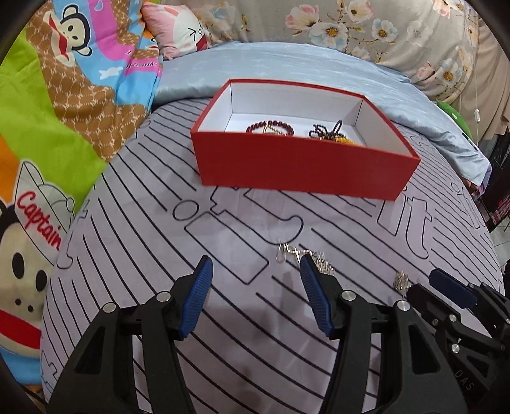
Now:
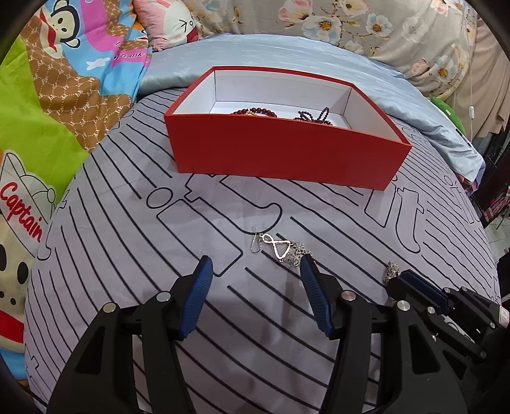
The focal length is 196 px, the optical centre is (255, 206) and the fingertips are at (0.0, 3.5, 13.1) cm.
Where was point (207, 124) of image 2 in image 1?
[231, 142]
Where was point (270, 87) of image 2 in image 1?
[285, 100]
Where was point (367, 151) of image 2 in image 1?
[379, 166]
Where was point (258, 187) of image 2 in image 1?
[280, 200]
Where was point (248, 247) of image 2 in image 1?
[273, 257]
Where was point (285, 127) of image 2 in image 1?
[307, 145]
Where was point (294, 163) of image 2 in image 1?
[312, 178]
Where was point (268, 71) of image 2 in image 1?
[282, 84]
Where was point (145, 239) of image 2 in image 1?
[174, 250]
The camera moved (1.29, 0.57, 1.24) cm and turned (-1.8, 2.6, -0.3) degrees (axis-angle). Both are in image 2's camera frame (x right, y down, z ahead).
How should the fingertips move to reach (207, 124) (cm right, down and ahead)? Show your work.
Match in image 1: (231, 142)
Lens distortion: too large to triangulate
Depth by eye ≈ 14.0 cm
Right of the camera ≈ -3.7 cm
Down from the camera ≈ -6.4 cm
From the fingertips = (right, down, depth) − fingertips = (-3.7, -6.4, 14.0) − (0.0, 3.5, 13.1) = (-3.7, -9.9, 0.9) cm
Between the fingers? no
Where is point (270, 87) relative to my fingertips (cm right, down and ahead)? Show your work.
Match in image 1: (285, 100)
Lens distortion: too large to triangulate
Depth by eye ≈ 26.9 cm
Right of the camera ≈ 2.5 cm
Down from the camera ≈ -18.9 cm
From the fingertips = (right, down, depth) − fingertips = (2.5, -18.9, 26.9) − (0.0, 3.5, 13.1) = (2.5, -22.4, 13.8) cm
Between the fingers? no
